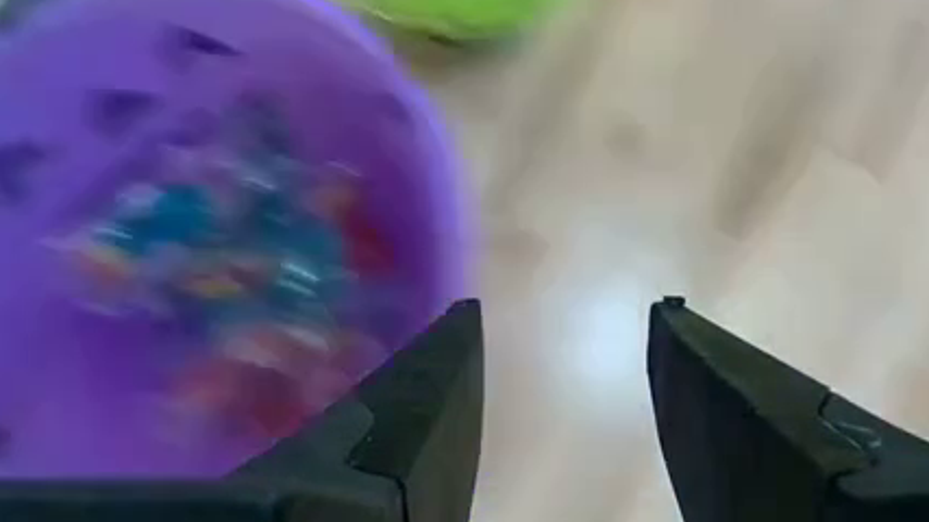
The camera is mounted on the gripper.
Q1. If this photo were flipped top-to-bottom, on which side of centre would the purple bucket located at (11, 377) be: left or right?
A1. Left

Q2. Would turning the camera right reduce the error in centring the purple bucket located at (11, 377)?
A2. No

